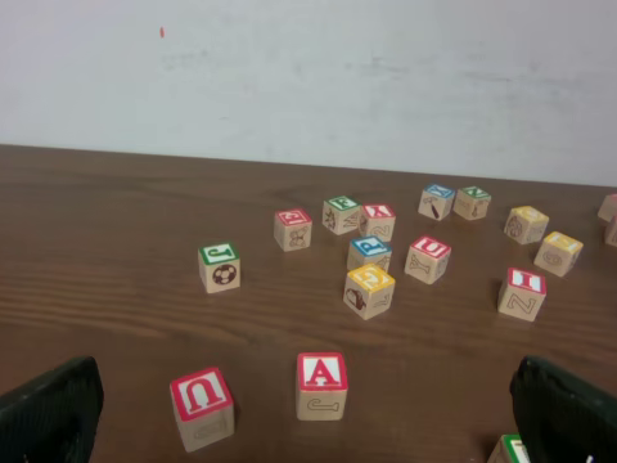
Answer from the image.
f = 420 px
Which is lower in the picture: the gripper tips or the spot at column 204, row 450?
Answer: The spot at column 204, row 450.
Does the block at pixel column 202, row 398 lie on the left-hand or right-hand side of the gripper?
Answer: Left.
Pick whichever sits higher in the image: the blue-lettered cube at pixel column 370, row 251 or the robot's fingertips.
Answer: The blue-lettered cube at pixel column 370, row 251.
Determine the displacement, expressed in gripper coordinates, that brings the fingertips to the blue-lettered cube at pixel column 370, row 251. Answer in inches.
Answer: Right by 2.4 in, down by 4.4 in, forward by 10.4 in.
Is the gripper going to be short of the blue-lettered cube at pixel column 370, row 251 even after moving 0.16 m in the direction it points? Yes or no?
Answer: Yes.
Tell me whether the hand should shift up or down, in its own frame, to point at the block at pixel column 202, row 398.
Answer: Down.
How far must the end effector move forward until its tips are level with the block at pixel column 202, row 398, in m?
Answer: Around 0.104 m.
